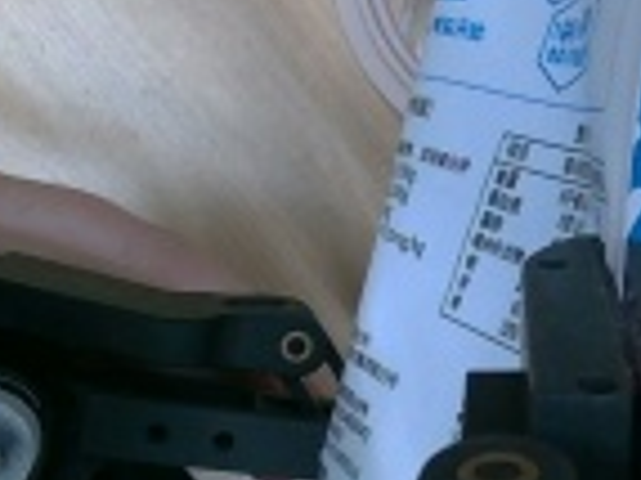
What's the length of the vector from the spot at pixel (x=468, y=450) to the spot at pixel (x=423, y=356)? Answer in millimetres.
approximately 71mm
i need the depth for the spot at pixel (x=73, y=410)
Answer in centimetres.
approximately 15.3cm
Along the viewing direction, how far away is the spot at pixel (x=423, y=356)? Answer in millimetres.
approximately 145mm
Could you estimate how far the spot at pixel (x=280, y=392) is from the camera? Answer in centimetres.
approximately 16.4cm
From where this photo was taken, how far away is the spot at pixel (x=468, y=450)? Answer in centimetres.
approximately 7.5cm
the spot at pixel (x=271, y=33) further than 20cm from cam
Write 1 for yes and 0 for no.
1
